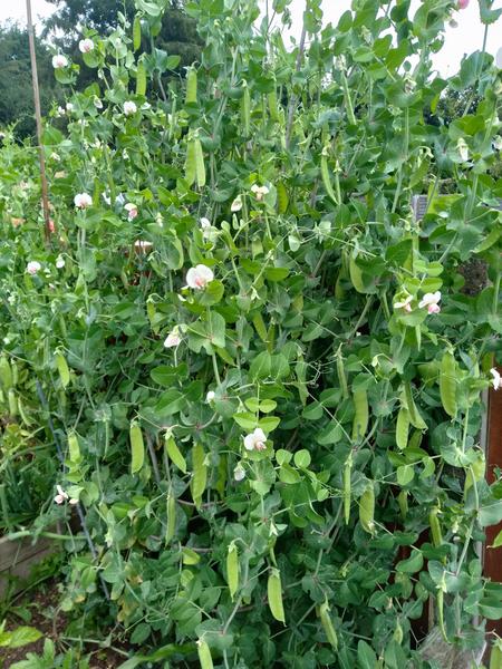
length estimate for the green pea pod near column 347, row 487: 7.9 centimeters
